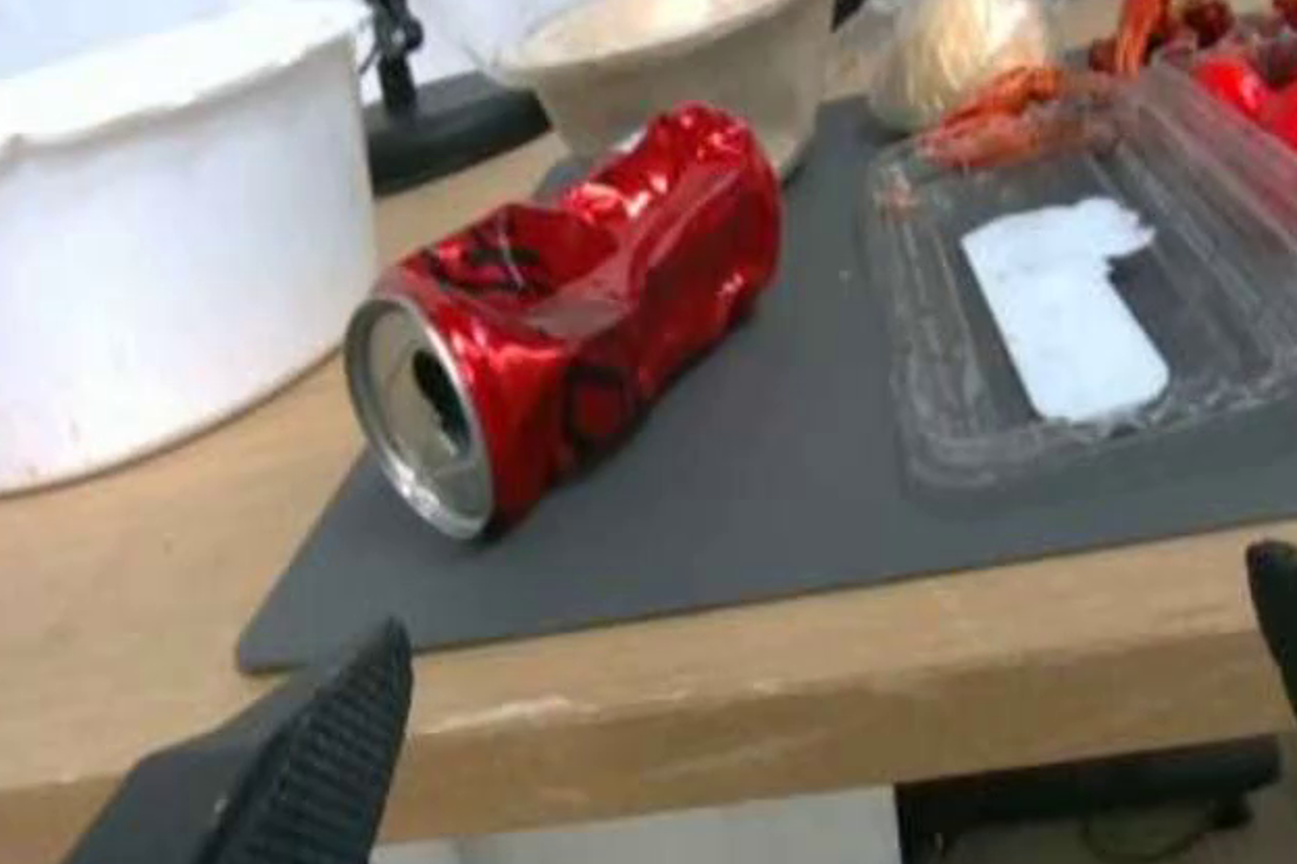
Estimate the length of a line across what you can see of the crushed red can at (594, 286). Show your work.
Actual size ≈ 13.7 cm
Edge pixels: (376, 451), (765, 158)
Size in the image = √((765 - 376)² + (451 - 158)²) = 487 px
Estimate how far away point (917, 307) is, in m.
0.324
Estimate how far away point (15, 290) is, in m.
0.334
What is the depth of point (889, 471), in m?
0.265
